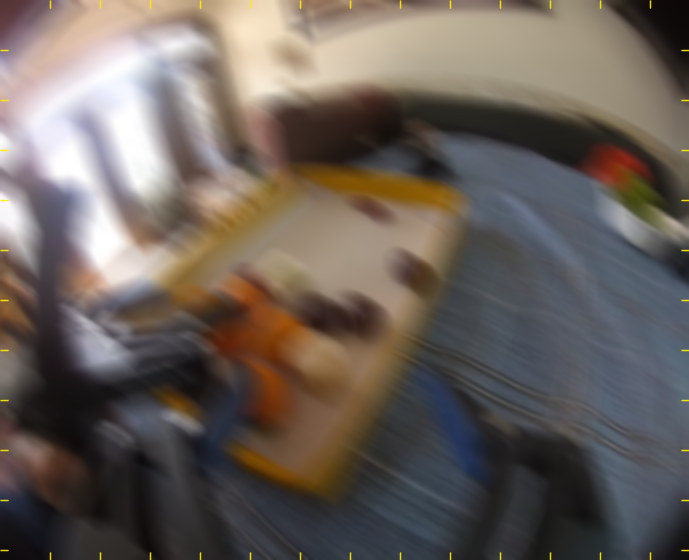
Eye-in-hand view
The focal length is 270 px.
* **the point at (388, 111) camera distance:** 1504 millimeters
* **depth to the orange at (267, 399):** 138 millimeters
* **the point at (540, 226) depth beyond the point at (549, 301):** 69 millimeters
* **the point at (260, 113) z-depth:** 1013 millimeters
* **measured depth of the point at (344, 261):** 255 millimeters
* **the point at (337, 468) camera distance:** 110 millimeters
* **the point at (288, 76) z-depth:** 1796 millimeters
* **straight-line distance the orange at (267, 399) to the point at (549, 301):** 235 millimeters
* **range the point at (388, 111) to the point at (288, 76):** 1157 millimeters
